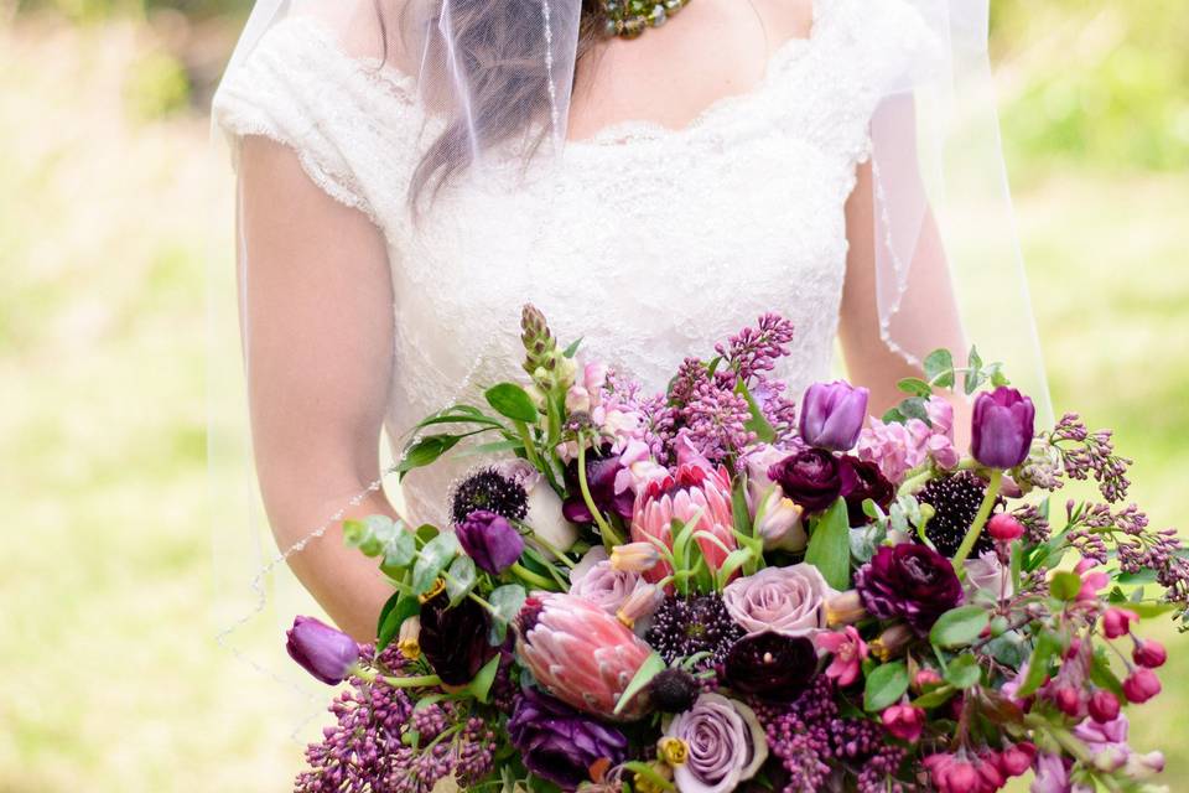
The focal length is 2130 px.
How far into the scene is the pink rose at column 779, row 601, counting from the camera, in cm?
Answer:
About 126 centimeters
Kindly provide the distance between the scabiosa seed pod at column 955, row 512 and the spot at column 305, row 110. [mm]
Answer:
About 667 millimeters
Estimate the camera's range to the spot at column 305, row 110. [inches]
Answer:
About 67 inches
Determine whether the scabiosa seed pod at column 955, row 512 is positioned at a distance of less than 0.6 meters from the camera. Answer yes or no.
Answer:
No
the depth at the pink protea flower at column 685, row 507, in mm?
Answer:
About 1274 millimeters
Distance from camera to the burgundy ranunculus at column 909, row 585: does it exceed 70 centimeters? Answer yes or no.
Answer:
Yes
